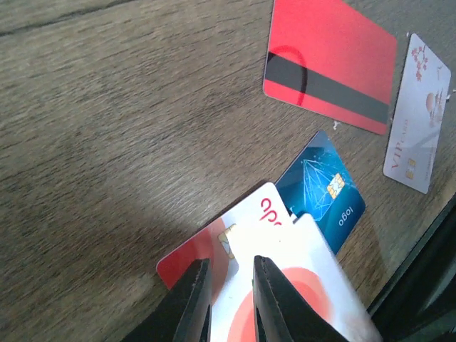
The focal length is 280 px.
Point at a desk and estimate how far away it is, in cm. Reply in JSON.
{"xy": [107, 142], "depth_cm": 8.2}
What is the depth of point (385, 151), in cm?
15.5
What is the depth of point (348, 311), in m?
0.140
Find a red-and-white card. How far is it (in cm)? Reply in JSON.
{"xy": [203, 249], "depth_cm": 9.9}
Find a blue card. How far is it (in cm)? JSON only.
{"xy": [320, 188], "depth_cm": 12.8}
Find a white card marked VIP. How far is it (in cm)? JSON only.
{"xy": [420, 115], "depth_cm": 17.1}
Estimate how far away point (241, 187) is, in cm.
10.7
